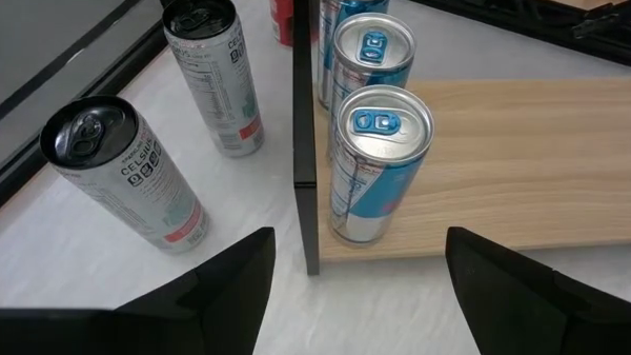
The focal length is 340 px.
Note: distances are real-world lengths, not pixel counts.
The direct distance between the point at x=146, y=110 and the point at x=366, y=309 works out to 338 mm.
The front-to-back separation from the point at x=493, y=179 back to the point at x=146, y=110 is 103 mm.
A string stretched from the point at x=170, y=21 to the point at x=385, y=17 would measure 158 mm.
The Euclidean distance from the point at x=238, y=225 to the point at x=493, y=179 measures 251 mm.
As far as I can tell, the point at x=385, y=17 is 220 mm from the camera.
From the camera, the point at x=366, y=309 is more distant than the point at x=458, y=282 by 210 mm.
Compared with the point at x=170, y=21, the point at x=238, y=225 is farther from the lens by 87 mm.
